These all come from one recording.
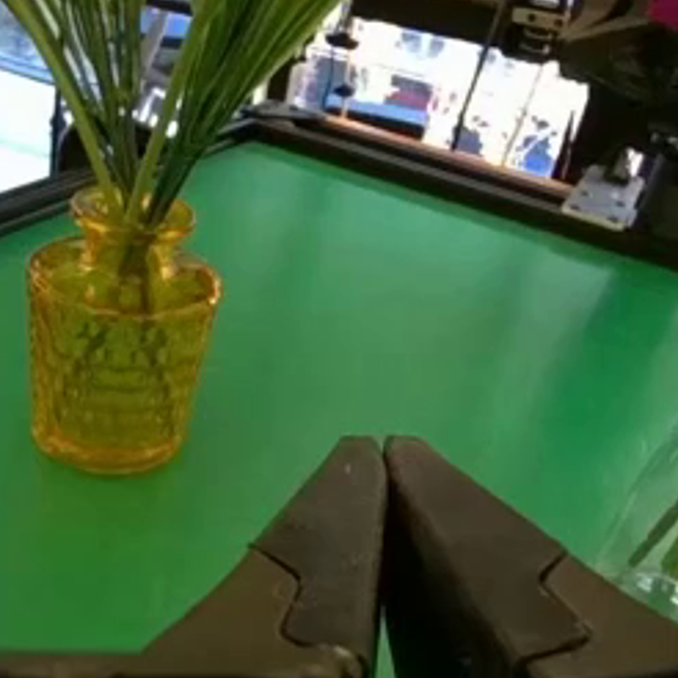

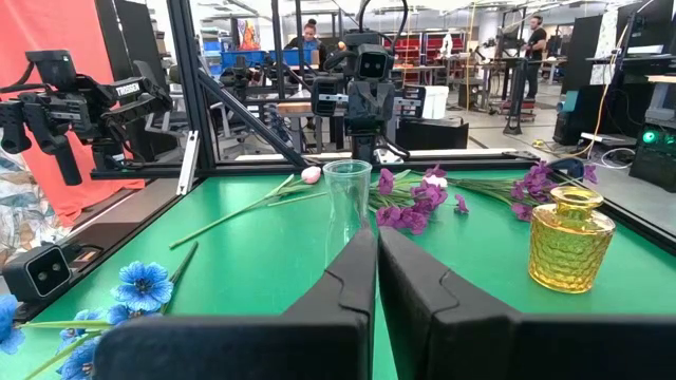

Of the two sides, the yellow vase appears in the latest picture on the right.
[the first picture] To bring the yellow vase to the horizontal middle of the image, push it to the right.
